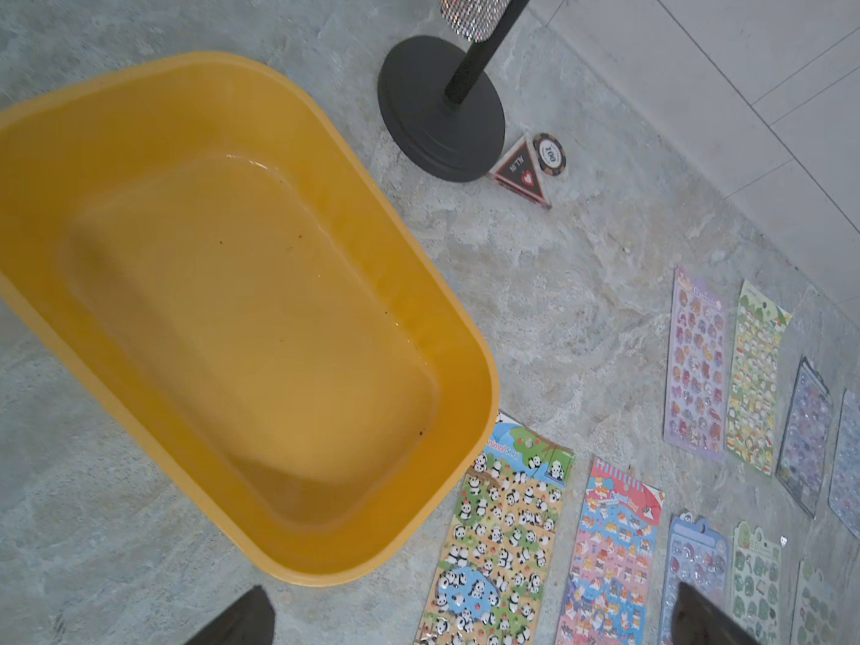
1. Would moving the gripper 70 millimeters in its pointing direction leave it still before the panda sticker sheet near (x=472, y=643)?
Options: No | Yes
Yes
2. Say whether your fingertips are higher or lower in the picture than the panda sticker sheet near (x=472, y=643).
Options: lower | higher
higher
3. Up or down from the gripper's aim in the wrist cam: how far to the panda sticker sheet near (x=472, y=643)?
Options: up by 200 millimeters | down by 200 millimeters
down by 200 millimeters
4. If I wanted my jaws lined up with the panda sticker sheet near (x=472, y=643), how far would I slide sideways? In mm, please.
left by 3 millimeters
